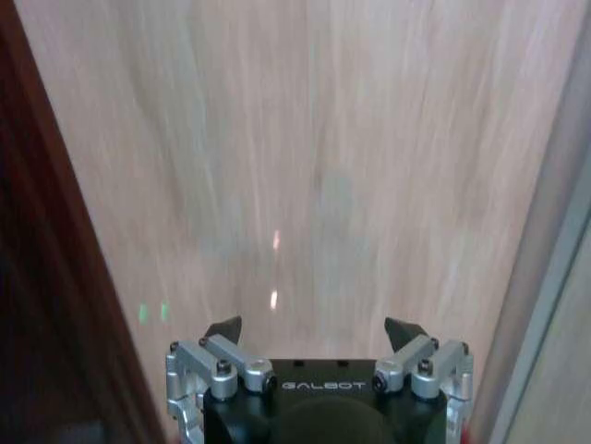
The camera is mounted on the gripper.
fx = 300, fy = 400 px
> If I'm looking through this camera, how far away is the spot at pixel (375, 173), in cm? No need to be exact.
27 cm.
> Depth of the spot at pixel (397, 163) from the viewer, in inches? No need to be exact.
11 in.
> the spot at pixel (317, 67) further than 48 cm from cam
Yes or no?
No.
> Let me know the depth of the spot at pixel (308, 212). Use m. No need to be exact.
0.29 m.
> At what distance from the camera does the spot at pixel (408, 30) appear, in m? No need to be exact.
0.23 m.
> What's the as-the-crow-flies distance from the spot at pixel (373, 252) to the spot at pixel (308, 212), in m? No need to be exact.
0.07 m.
